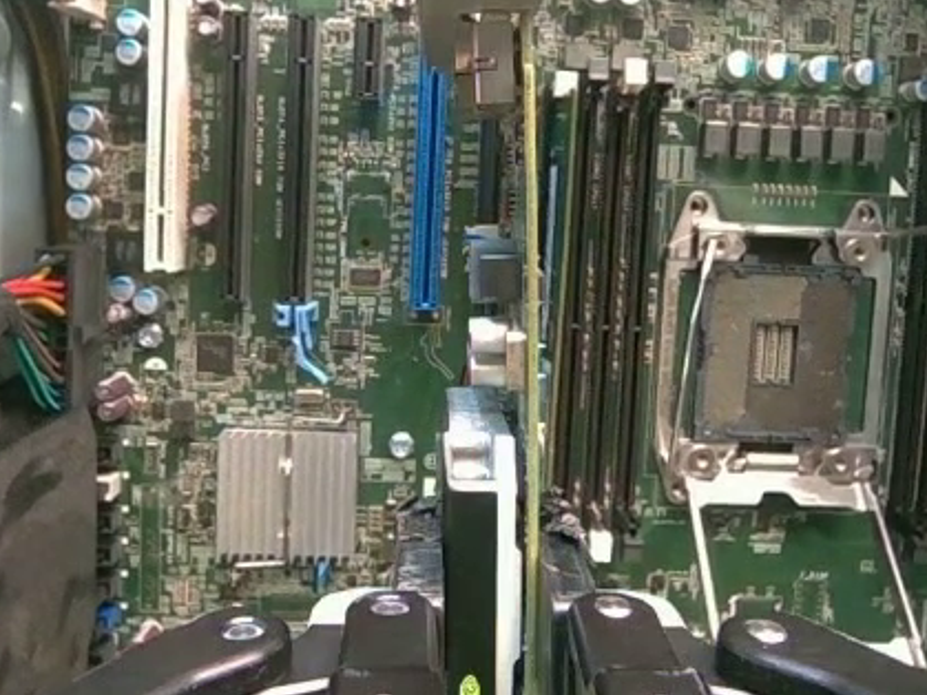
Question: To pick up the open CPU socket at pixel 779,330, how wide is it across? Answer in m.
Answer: My estimate is 0.078 m.

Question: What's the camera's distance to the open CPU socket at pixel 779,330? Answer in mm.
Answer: Close to 285 mm.

